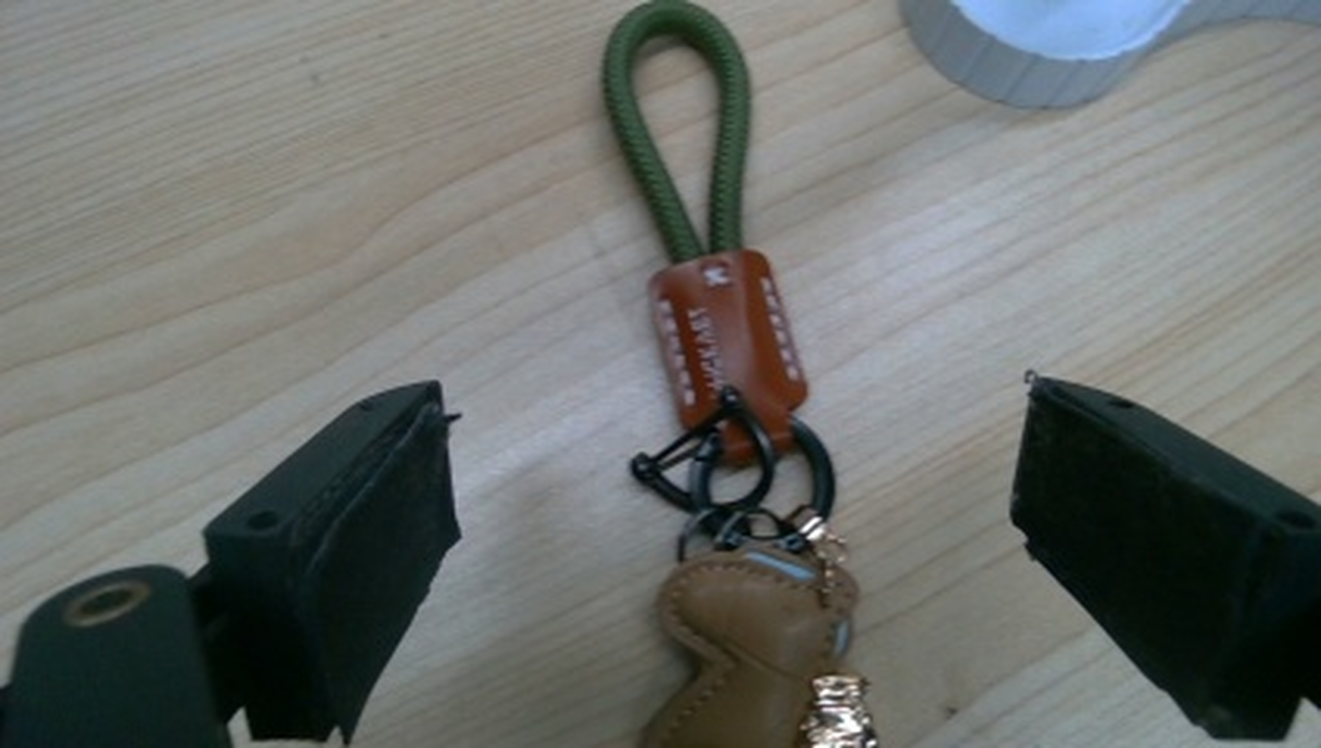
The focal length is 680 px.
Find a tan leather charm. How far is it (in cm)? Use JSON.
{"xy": [749, 615], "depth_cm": 11.4}
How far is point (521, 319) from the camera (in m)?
0.139
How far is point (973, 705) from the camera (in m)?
0.123
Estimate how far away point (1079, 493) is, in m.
0.082
